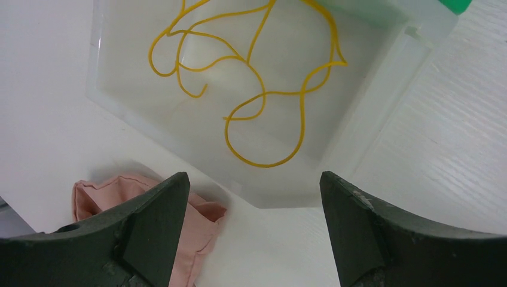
Query: How far forward is the pink cloth near x=95, y=197, measured from the fingertips along where the gripper points? Give it in m. Tell me briefly.
Result: 0.055 m more.
Query: Relative to my fingertips, how far to the side is the translucent white bin near x=393, y=31? Give it in m. Reply in plain English.
Result: 0.086 m to the right to line up with the translucent white bin near x=393, y=31.
Query: Forward distance along the gripper's pointing direction, fingertips to the translucent white bin near x=393, y=31? Give it in m. Tell me briefly.
Result: Approximately 0.073 m.
Query: Is the pink cloth near x=95, y=197 right of the gripper or left of it? Tell me briefly.
Result: Pretty sure it's left.
